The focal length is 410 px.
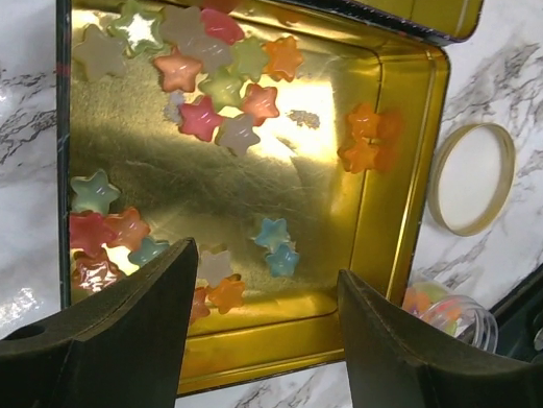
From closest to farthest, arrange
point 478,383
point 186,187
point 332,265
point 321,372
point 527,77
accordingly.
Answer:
point 478,383 → point 186,187 → point 332,265 → point 321,372 → point 527,77

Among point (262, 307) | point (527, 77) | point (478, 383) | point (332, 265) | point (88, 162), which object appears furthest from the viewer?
point (527, 77)

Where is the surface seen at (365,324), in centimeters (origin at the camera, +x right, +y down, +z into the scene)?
(2.3, 2.9, 9.6)

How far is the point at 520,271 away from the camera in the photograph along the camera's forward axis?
37.9 cm

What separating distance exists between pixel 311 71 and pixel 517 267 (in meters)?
0.291

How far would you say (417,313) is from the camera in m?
0.254

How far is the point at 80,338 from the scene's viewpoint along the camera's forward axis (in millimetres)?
73

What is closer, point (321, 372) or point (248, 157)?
point (248, 157)

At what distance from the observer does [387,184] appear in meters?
0.244

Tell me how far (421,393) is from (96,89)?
17.4 cm

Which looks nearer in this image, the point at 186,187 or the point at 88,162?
the point at 88,162

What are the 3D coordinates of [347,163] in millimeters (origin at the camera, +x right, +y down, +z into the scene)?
(46, -24, 248)

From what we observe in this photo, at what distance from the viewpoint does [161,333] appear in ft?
0.357

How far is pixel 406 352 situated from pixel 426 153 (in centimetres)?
16.4

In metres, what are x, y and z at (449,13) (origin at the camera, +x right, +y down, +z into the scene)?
(0.094, -0.100, 0.217)

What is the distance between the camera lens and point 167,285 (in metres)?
0.120

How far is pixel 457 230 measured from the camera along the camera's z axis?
31.5 centimetres

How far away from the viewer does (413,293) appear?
26.8 centimetres

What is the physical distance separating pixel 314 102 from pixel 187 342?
14.8 centimetres

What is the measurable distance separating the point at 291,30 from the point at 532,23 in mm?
208

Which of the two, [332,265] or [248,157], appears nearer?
[248,157]

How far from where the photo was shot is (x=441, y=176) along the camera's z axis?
0.294m

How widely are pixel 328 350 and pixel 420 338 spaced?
15.8 cm
